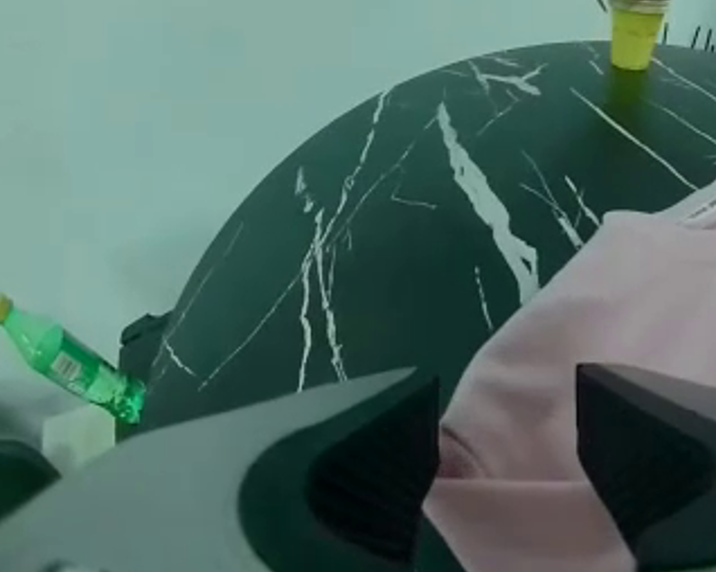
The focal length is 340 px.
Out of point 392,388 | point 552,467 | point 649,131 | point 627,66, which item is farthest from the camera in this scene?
point 627,66

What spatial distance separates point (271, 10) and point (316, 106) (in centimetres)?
18.5

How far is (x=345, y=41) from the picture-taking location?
51.4 centimetres

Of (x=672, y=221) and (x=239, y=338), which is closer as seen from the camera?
(x=672, y=221)

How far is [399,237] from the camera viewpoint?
8.33 inches

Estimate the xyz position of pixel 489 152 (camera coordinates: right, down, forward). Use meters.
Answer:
(0.096, -0.102, 0.233)

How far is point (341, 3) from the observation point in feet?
1.524

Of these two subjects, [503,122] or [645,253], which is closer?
[645,253]

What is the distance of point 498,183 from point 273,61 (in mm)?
487

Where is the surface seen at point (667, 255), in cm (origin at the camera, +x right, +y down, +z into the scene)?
(14.7, -0.7, 11.9)

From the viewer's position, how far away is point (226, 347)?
0.687 ft

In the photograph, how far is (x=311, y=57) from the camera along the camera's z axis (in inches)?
20.56

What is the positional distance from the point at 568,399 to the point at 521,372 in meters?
0.024

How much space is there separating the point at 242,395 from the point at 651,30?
48.0cm

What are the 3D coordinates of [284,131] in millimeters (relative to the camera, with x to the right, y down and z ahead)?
(-147, -271, 612)

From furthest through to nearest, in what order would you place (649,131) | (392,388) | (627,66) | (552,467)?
(627,66) > (649,131) > (552,467) > (392,388)

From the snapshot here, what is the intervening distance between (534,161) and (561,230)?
0.241 ft

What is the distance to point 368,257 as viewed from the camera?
8.31 inches

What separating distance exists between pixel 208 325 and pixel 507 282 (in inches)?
7.04

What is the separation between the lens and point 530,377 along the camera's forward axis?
13.4cm

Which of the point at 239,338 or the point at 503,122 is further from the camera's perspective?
the point at 503,122

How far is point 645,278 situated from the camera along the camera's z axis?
12.1 cm

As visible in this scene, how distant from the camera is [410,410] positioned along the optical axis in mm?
85
